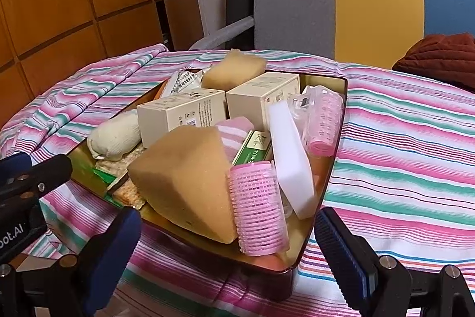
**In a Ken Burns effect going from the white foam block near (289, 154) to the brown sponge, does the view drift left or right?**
left

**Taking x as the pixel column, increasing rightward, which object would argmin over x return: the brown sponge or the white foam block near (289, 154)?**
the brown sponge

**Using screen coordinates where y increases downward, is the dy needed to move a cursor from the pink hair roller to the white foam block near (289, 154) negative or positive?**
negative

